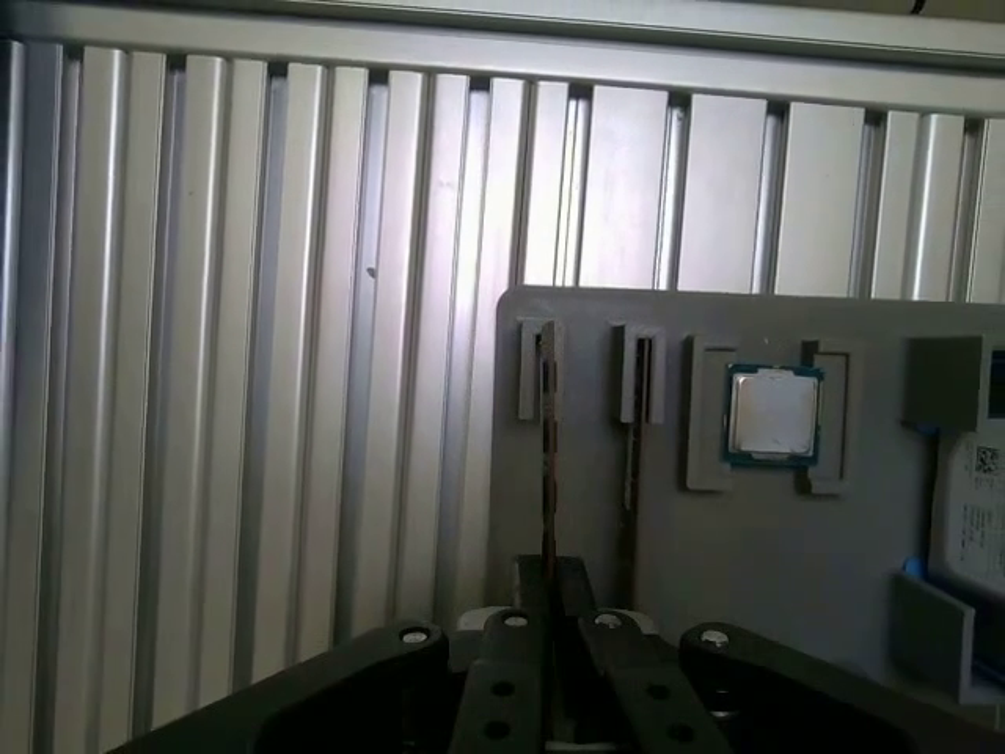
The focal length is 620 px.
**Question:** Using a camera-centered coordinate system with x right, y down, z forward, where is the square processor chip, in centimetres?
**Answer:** (10.0, 1.2, 22.9)

